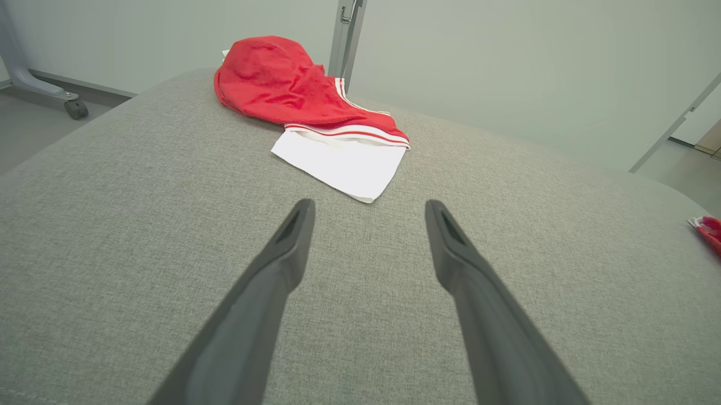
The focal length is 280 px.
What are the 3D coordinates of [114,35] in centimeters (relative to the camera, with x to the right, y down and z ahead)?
(-67.7, -44.1, 70.6)

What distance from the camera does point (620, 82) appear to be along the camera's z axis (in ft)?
2.231

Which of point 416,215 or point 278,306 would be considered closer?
point 278,306

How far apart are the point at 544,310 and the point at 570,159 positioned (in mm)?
377

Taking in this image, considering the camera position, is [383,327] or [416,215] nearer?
[383,327]

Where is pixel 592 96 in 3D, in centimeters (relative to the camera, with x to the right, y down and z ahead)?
(61.9, -26.9, 71.1)

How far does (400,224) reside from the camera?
244 millimetres

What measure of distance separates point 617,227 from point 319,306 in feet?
1.197

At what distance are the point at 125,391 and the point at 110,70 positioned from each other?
998 mm

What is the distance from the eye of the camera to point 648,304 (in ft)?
0.808

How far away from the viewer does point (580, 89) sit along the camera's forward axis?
2.301 ft

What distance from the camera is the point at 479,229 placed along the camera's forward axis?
26.1 centimetres

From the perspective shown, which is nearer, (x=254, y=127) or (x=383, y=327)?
(x=383, y=327)

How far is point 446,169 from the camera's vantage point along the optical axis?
12.70 inches

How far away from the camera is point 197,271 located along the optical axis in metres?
0.186

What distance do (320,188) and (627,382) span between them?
0.294m

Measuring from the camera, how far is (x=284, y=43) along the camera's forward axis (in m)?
0.371

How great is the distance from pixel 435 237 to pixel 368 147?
9.24 inches

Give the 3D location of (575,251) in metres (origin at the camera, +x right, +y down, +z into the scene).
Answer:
(0.215, 0.056, 0.270)

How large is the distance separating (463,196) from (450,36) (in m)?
0.542

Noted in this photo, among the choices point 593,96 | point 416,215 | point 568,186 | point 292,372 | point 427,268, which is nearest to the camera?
point 292,372

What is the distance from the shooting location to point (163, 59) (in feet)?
2.427

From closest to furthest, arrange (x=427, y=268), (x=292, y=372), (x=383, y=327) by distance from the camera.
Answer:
(x=292, y=372) → (x=383, y=327) → (x=427, y=268)
